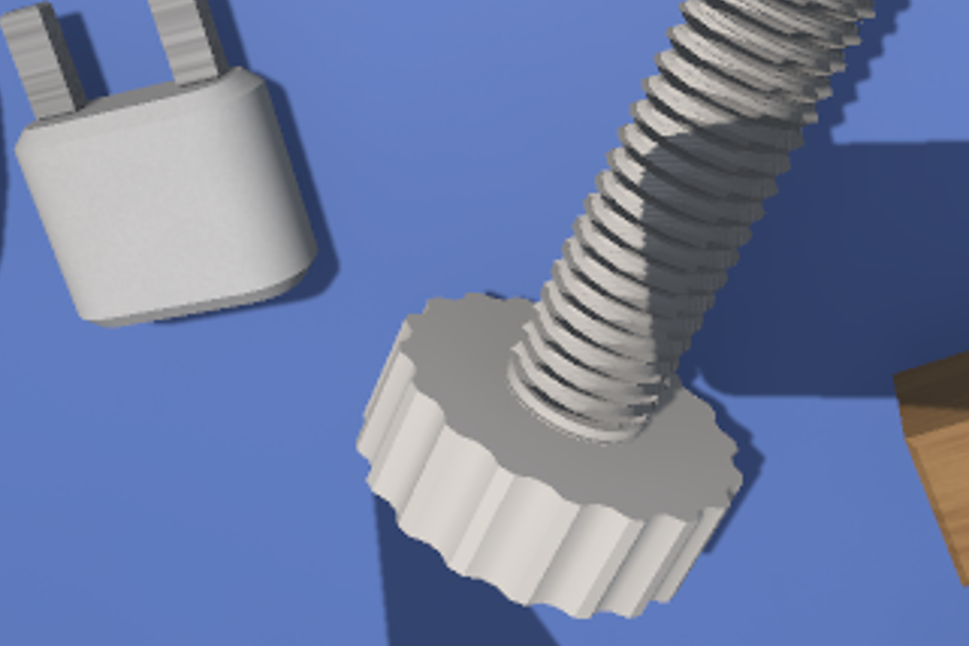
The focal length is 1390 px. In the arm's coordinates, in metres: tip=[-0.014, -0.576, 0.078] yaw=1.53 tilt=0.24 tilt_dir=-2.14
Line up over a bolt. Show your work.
Bolt: at (674, 206)
Going straight down, the gripper lands at: (630, 280)
Offset right in the picture: about 0.004 m
Offset up in the picture: about 0.010 m
Picture right, in the arm's axes = (cos(yaw), sin(yaw)) = (cos(1.53), sin(1.53)) = (0.041, 0.999)
Picture up, in the arm's axes = (-sin(yaw), cos(yaw)) = (-0.999, 0.041)
Move = offset right * picture right + offset up * picture up = 0.004 * (0.041, 0.999) + 0.010 * (-0.999, 0.041) = (-0.010, 0.004) m
Goal = tip + move = (-0.014, -0.576) + (-0.010, 0.004) = (-0.024, -0.572) m
Distance to move = sqrt((-0.010)^2 + 0.004^2) = 0.011 m
Already lined up (within 0.02 m)? 0.011 < 0.02, so yes
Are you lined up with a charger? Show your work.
Charger: at (158, 170)
Going straight down, the gripper lands at: (630, 280)
Offset right in the picture: about -0.064 m
Offset up in the picture: about 0.003 m
Picture right, in the arm's axes = (cos(yaw), sin(yaw)) = (cos(1.53), sin(1.53)) = (0.041, 0.999)
Picture up, in the arm's axes = (-sin(yaw), cos(yaw)) = (-0.999, 0.041)
Move = offset right * picture right + offset up * picture up = -0.064 * (0.041, 0.999) + 0.003 * (-0.999, 0.041) = (-0.006, -0.064) m
Goal = tip + move = (-0.014, -0.576) + (-0.006, -0.064) = (-0.020, -0.640) m
Distance to move = sqrt((-0.006)^2 + (-0.064)^2) = 0.064 m
Lined up (within 0.02 m)? 0.064 >= 0.02, so no
